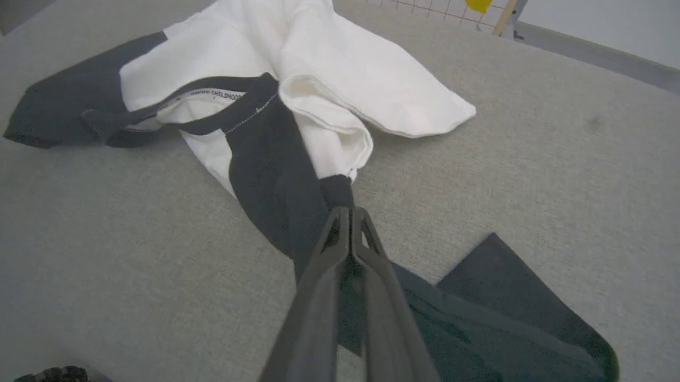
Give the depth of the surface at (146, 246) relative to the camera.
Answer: 20.1 cm.
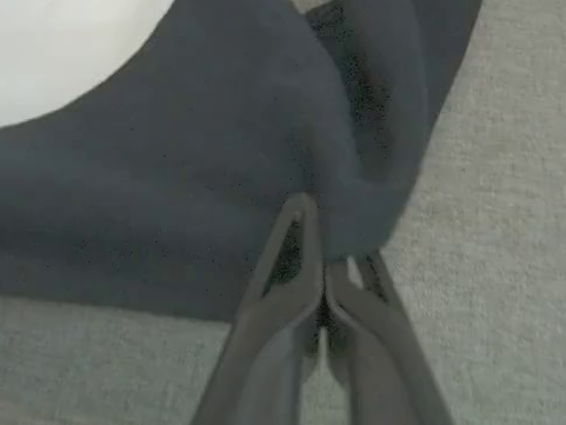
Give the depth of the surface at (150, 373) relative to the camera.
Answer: 16.3 cm.
